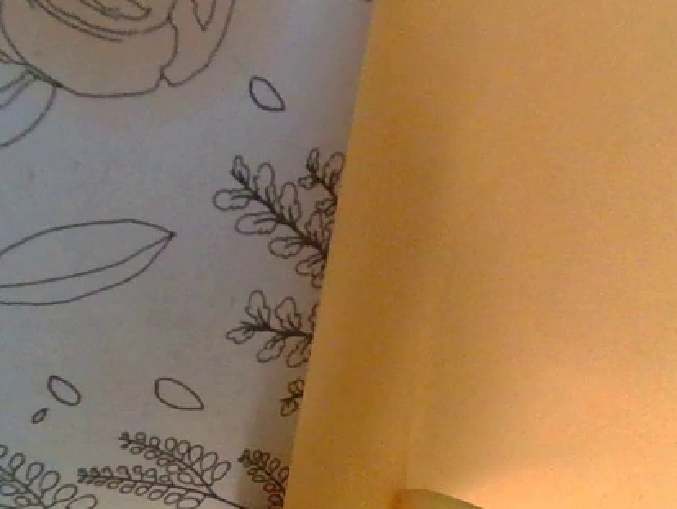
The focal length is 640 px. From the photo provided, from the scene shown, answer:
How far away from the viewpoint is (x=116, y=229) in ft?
0.22

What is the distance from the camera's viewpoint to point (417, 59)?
7.5 centimetres

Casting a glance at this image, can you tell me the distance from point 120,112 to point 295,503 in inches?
2.17

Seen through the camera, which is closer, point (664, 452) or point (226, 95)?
point (226, 95)

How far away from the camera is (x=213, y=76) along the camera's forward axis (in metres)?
0.07

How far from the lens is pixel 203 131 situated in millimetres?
69

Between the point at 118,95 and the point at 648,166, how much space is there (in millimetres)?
72

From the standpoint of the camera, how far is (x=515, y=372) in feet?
0.31

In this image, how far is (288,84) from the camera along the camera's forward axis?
71 millimetres

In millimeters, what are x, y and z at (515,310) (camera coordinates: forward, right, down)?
(91, 25, 8)

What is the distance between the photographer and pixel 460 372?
0.09 m

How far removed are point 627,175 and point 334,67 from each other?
0.05m

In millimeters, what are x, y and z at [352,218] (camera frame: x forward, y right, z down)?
(77, 2, -4)

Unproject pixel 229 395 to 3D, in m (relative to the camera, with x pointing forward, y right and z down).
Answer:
(0.079, -0.014, 0.018)

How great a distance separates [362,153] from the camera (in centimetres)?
7.6

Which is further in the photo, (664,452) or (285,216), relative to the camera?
(664,452)

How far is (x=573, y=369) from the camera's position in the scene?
0.325 ft

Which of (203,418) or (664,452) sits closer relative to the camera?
(203,418)

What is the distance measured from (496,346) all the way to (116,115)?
5.9 cm
